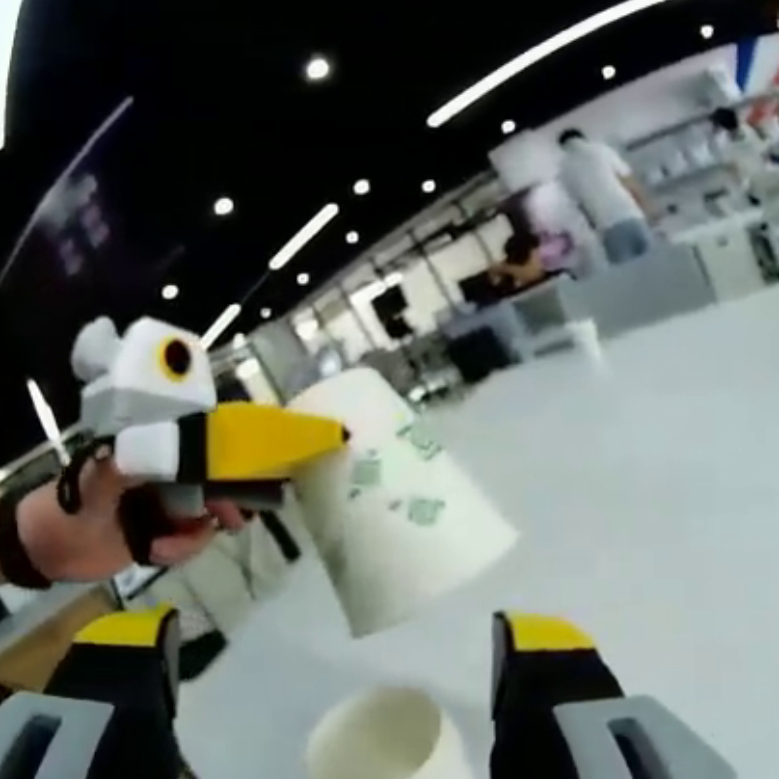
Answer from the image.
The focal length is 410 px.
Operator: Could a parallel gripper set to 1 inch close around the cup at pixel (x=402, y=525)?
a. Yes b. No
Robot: b
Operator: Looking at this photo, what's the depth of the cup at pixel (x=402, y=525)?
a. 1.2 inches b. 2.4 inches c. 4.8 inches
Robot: c
